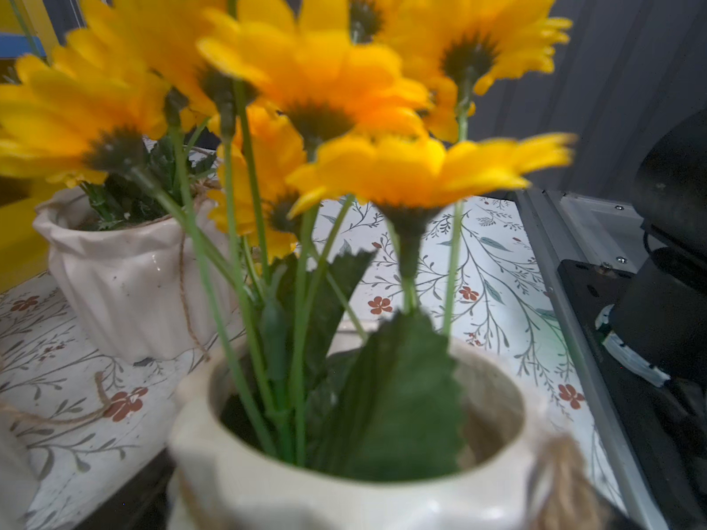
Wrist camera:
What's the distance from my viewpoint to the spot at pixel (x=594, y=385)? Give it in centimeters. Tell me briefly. Estimated at 19.0 cm.
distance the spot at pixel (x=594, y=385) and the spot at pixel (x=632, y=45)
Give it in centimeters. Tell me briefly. About 38.6 cm.
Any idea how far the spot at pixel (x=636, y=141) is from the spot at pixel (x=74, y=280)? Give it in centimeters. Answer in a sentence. I'd say 58.4 cm.
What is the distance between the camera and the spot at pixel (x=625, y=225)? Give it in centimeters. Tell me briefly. Maybe 37.4 cm.
